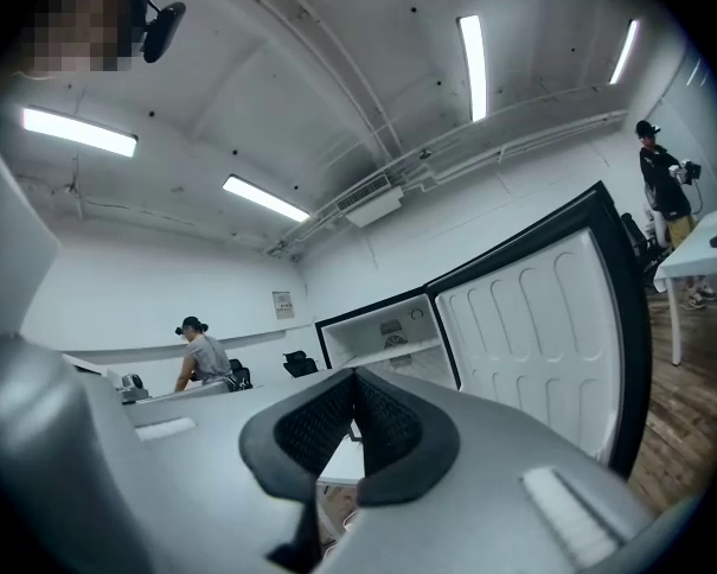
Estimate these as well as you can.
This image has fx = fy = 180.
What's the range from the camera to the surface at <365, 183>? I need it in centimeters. Depth: 235.1 centimeters.
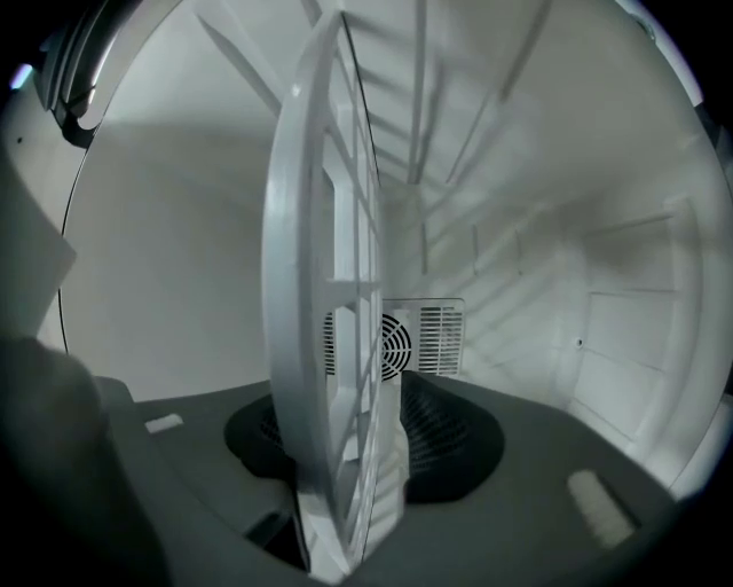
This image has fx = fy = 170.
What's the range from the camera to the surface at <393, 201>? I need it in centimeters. Depth: 17.9 centimeters.
